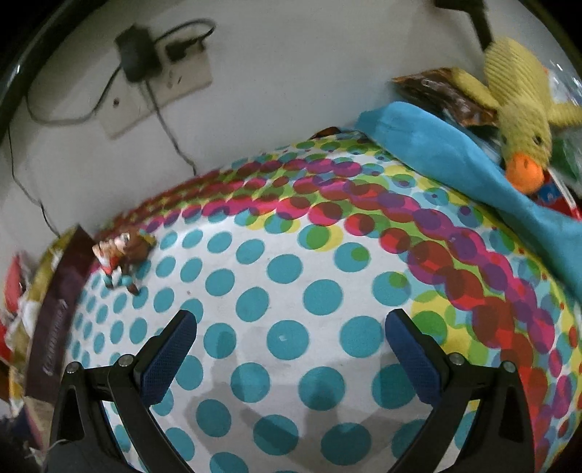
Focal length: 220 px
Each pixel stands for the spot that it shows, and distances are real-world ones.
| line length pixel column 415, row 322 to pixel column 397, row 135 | 0.18 m. |
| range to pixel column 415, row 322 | 0.11 m. |
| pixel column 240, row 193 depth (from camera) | 0.23 m. |
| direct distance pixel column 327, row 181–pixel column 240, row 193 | 0.09 m. |
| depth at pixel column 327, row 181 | 0.21 m. |
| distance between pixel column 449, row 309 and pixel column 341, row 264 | 0.08 m. |
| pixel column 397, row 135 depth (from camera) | 0.19 m. |
